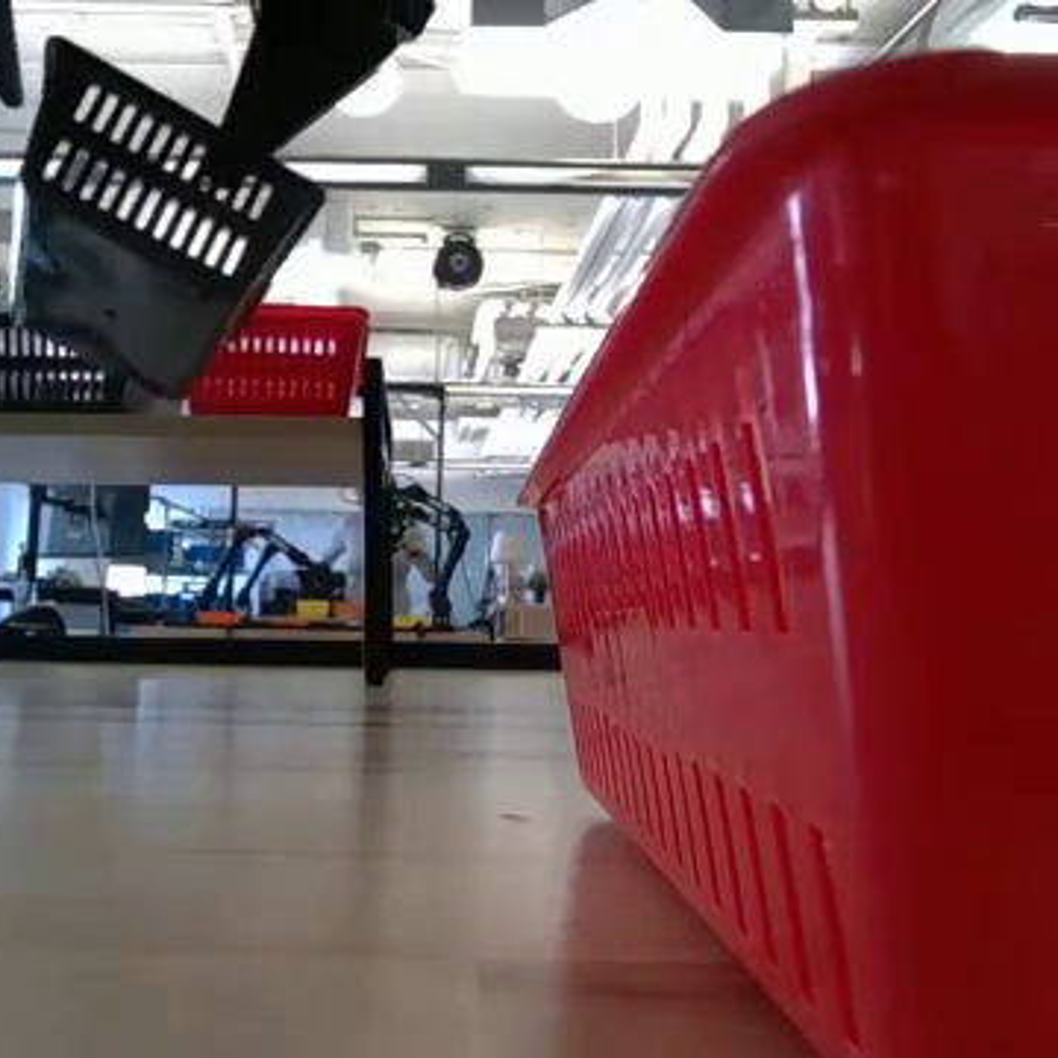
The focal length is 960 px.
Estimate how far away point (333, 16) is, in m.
0.33
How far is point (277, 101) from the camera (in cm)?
35.0
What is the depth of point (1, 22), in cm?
40.7
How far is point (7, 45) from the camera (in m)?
0.41
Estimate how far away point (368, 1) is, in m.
0.33
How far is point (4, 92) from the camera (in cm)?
40.8
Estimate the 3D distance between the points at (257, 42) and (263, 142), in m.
0.03
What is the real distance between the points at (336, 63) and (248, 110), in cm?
3.6
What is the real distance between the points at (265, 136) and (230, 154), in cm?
1.5
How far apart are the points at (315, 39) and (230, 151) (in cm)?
5.0
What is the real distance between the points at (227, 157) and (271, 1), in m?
0.06
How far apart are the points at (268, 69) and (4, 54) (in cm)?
14.1
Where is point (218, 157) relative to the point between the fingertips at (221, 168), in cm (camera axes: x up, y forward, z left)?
0.2, -0.6, 0.0
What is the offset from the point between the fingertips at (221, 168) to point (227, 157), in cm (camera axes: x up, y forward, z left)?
0.2, -0.6, -0.3
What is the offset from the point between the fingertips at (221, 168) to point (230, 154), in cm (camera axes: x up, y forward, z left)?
0.3, -0.6, -0.5
